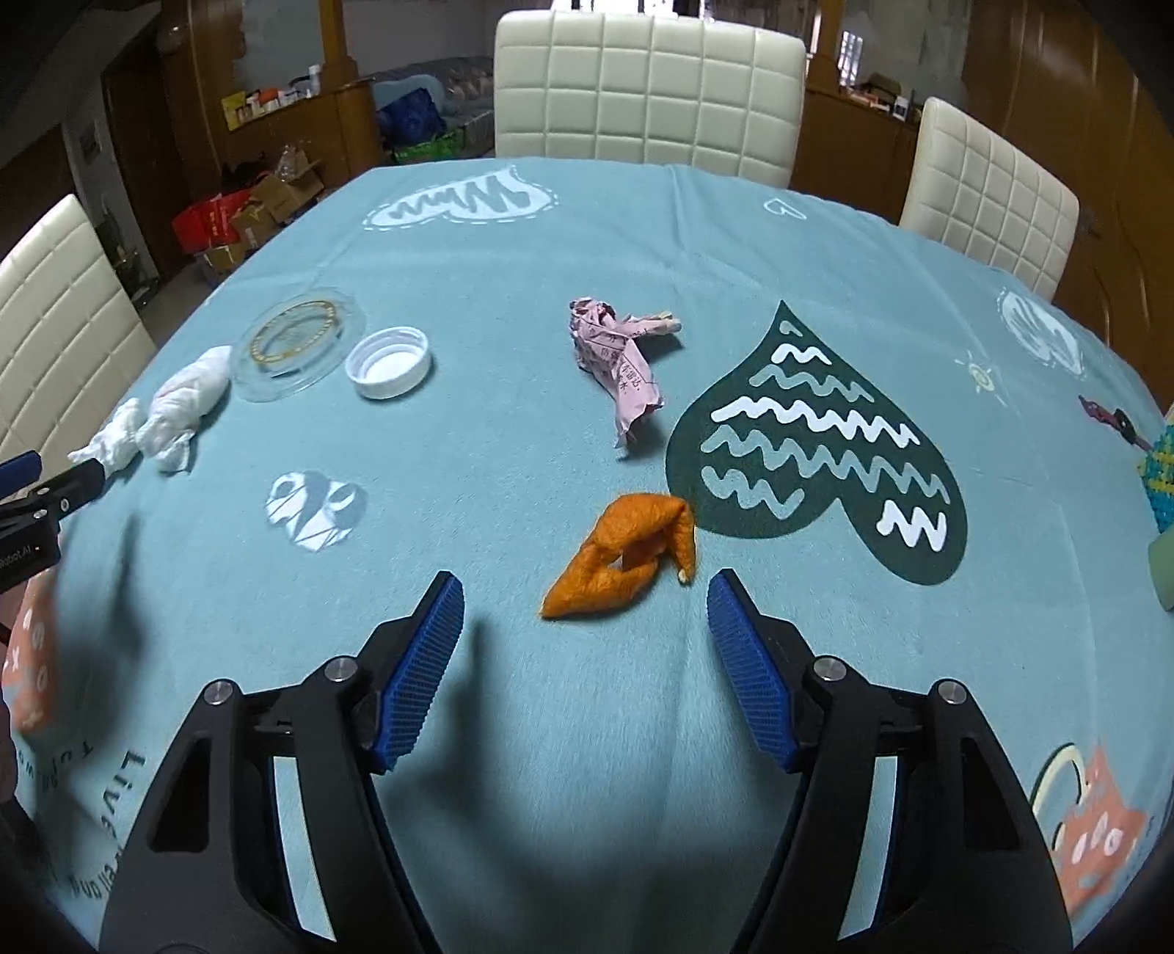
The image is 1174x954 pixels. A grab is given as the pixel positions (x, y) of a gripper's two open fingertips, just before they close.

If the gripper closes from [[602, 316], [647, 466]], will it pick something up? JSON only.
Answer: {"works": true}

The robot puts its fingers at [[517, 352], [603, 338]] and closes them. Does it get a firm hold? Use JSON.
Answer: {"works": false, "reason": "finger_hits_object"}

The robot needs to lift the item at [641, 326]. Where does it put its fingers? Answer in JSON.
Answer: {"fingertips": [[561, 384], [658, 376]]}

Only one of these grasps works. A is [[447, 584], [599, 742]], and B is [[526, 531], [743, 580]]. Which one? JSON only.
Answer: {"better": "B", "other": "misses"}

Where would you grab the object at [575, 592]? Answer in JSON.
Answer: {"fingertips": [[584, 505], [660, 621]]}

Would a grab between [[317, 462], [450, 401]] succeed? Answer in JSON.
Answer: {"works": false, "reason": "misses"}

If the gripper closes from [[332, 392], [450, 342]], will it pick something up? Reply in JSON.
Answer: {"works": true}

